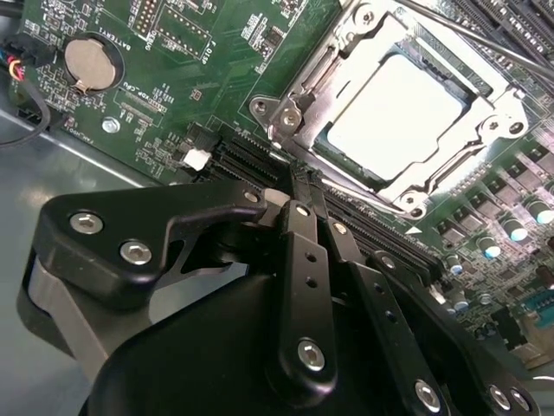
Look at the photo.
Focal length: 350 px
- I'd like to know which is nearer the camera: the cpu cover at pixel <347, 66> or the surface at <54, 120>.
- The cpu cover at pixel <347, 66>
- the surface at <496, 376> vs the surface at <18, 247>, which is further away
- The surface at <18, 247>
- In this image, which is closer: the surface at <429, 357> or the surface at <330, 153>?
- The surface at <429, 357>
- Compute the depth of the surface at <425, 317> in camera coordinates.
- Approximately 99 mm
- Work out how far the surface at <340, 69> is from the camera's viewpoint.
- Approximately 129 mm
- The surface at <18, 247> to the cpu cover at pixel <347, 66>, how far?
- Approximately 215 mm
- Determine the distance from the surface at <54, 120> to the surface at <496, 376>.
- Approximately 183 mm
